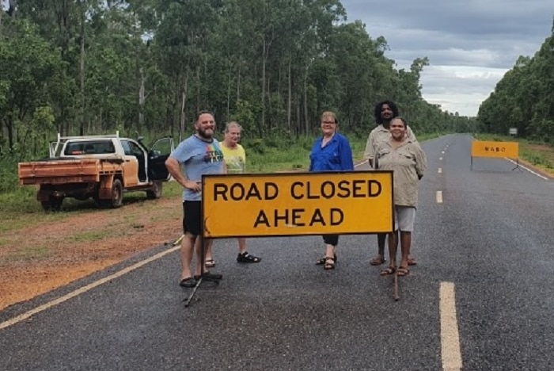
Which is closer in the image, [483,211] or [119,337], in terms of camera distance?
[119,337]

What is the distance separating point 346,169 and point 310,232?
1.14 m

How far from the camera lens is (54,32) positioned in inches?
1136

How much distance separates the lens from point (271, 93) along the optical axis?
59969 mm

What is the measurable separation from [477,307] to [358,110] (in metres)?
74.3

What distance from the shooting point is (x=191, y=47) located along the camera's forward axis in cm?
4091

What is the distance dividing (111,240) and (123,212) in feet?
13.4

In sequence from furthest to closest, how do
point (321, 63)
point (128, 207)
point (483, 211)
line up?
point (321, 63), point (128, 207), point (483, 211)

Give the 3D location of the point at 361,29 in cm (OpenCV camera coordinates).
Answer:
(1042, -1923, 7825)

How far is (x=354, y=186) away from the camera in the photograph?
6398 mm

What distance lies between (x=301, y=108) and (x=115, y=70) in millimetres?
40465

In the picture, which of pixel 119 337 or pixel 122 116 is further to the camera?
pixel 122 116

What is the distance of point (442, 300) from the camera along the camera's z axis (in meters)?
5.85

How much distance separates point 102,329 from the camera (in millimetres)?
5125

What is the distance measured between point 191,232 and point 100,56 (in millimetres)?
26206

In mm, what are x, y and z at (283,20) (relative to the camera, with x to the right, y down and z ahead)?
(549, -13478, 51688)

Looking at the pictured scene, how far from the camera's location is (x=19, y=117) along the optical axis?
72.0 ft

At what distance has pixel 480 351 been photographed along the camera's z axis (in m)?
4.52

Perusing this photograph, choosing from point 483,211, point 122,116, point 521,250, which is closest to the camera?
point 521,250

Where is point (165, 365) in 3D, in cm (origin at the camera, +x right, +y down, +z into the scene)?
(-76, 122, 431)

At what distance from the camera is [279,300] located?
5902 mm

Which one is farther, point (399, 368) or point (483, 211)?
point (483, 211)

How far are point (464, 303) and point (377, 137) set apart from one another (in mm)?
2190
